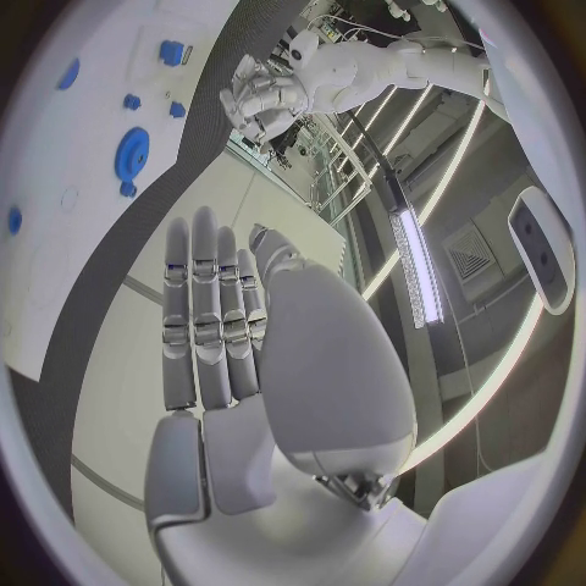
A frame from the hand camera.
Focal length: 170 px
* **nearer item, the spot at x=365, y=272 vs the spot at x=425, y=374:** the spot at x=425, y=374
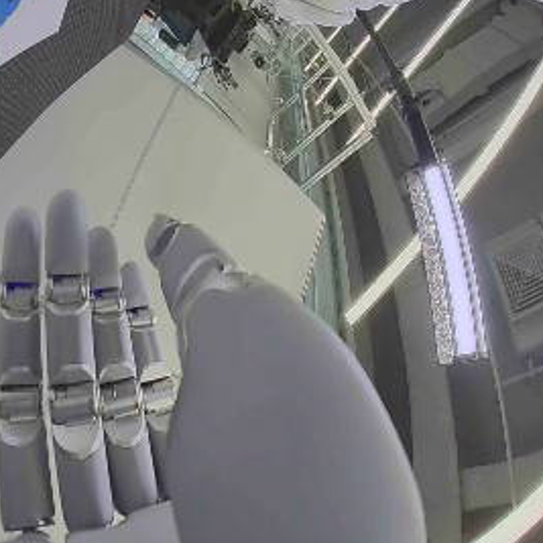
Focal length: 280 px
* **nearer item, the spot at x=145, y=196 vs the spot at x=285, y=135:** the spot at x=145, y=196
